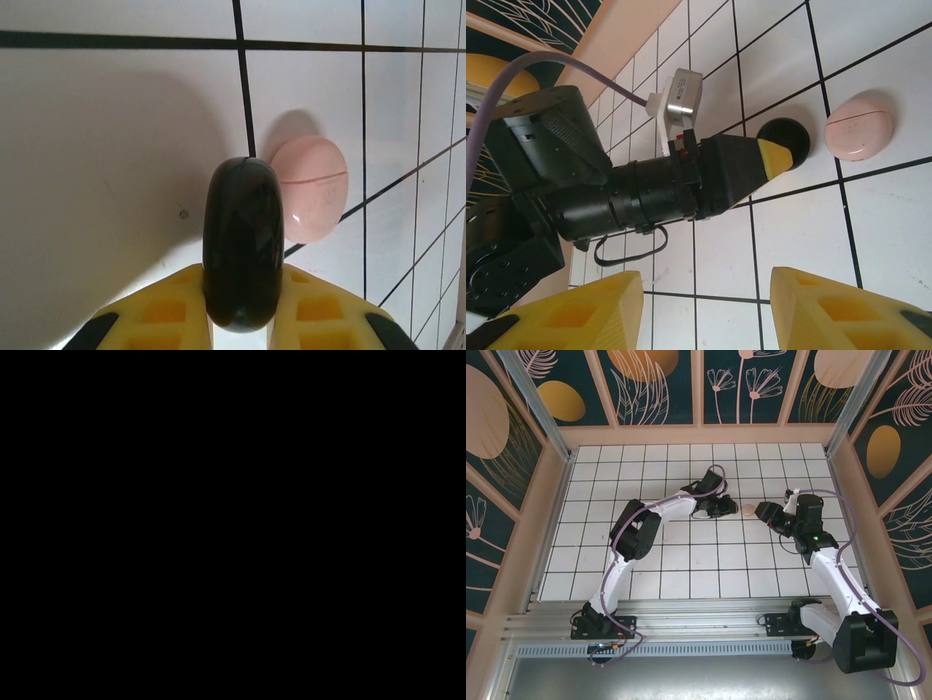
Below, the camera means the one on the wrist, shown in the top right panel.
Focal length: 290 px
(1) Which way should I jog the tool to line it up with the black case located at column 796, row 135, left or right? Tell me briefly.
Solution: Right, judging by the image.
